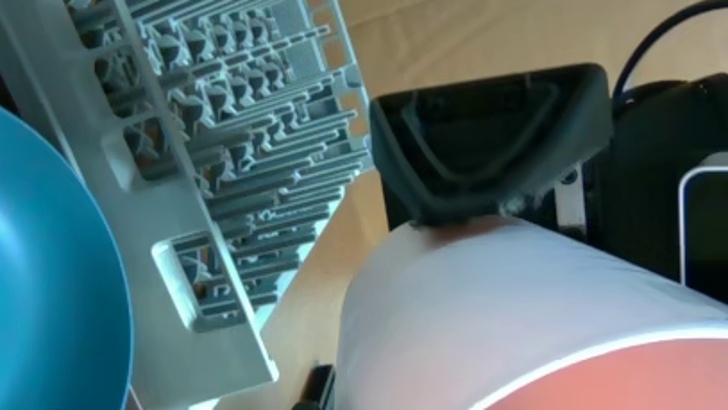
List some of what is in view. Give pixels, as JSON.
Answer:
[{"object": "white cup", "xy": [567, 369]}]

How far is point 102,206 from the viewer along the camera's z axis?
0.332 m

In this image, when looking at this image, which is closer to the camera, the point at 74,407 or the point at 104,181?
the point at 74,407

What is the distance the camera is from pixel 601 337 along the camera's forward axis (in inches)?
2.76

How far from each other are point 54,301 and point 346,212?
0.615 m

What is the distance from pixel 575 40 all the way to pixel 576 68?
0.721 m

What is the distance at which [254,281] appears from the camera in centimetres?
44.6

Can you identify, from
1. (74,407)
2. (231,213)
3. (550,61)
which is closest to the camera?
(74,407)

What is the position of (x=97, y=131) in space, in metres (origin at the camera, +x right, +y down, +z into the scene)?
(-0.150, -0.041, 0.320)

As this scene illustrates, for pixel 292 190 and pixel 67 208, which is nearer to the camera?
pixel 67 208

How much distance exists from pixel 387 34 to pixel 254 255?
0.483 m

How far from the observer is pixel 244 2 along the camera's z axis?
25.38 inches

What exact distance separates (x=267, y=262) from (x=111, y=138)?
180 mm

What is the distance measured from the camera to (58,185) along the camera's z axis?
300 mm

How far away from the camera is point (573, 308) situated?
0.257ft

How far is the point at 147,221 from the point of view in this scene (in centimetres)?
33.5

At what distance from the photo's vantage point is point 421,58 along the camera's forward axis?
33.85 inches

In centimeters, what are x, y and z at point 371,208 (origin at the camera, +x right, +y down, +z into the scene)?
(1.0, 0.6, 95.6)
